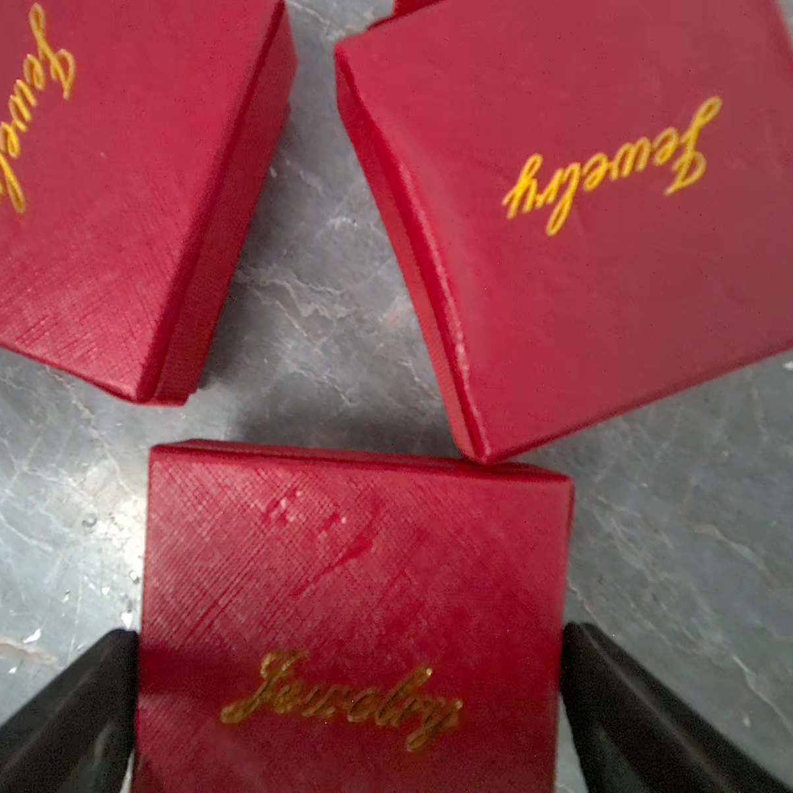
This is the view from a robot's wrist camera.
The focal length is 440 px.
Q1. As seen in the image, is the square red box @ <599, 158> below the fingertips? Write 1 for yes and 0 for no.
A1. 0

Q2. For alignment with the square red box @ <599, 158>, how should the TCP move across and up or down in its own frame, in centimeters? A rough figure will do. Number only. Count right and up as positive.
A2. 5, 9

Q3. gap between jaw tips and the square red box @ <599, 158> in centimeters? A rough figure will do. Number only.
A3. 11

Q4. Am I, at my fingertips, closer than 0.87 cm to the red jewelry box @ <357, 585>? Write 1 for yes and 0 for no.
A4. 0

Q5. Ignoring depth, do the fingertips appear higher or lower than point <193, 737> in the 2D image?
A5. higher

